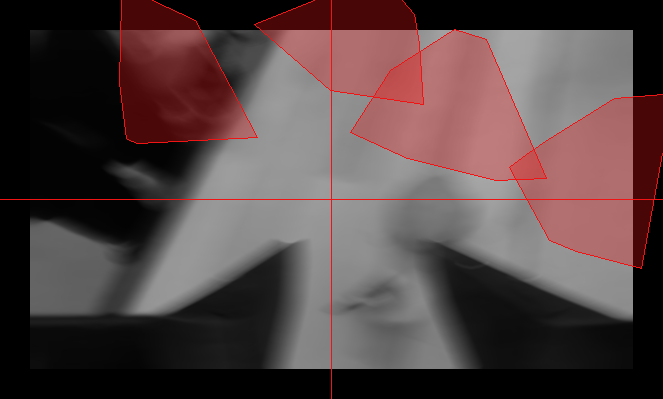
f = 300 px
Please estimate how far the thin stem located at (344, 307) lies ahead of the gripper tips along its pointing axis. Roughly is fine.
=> 5 centimetres
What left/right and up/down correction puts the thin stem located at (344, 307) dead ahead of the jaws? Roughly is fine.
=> Left by 0 centimetres, then down by 6 centimetres
